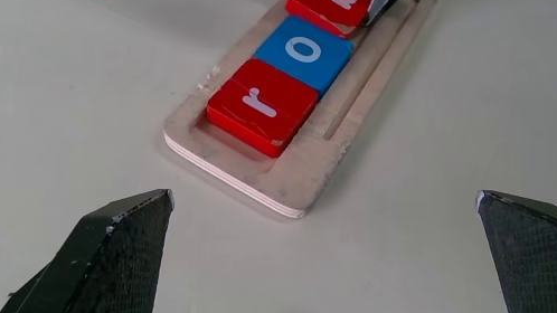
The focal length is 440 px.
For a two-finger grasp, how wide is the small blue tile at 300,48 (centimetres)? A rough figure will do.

3cm.

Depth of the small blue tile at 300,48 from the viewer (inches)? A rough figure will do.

7in.

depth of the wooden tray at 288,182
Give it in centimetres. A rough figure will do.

15cm.

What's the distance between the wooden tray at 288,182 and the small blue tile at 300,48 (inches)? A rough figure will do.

2in.

